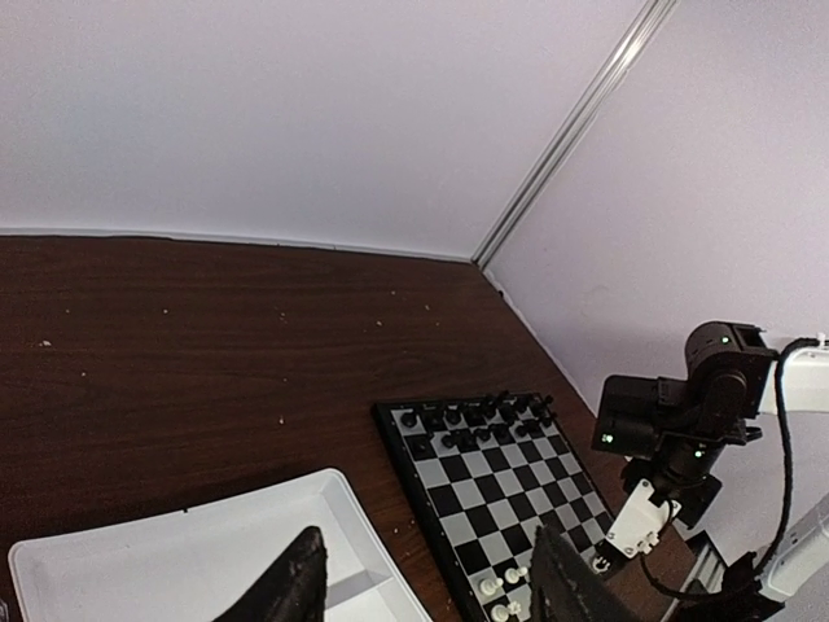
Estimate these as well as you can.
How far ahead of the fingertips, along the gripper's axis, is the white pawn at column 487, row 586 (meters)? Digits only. 0.156
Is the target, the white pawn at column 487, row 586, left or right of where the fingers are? right
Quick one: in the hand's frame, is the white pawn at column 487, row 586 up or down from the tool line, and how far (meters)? down 0.276
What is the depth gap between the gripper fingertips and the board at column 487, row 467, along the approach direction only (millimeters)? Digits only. 299
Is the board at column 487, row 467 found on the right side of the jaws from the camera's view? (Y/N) Y
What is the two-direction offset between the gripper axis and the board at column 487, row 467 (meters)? right 0.065, down 0.254
